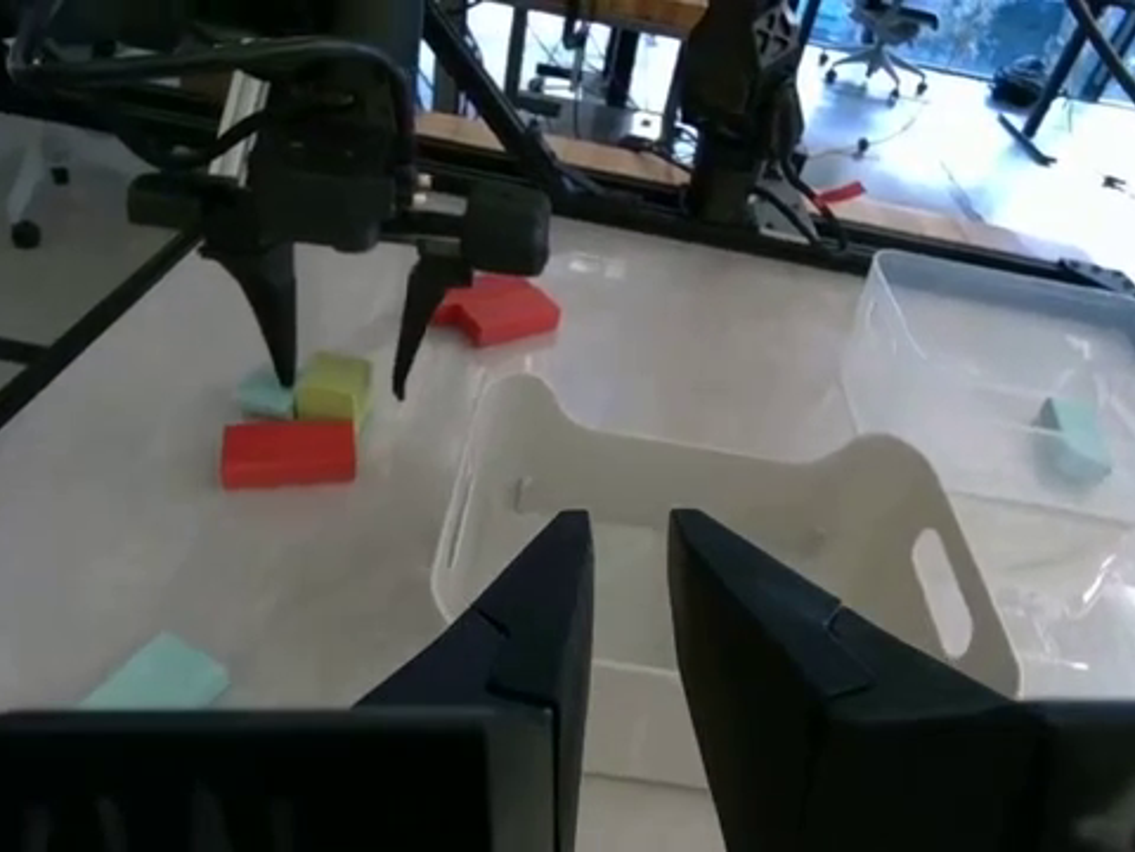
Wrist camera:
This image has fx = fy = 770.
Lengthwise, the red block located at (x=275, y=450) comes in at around 60 millimeters.
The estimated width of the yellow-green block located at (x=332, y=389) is 34 millimeters.
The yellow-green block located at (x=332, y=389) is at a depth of 381 millimeters.
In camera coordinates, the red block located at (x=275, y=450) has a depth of 362 millimeters.
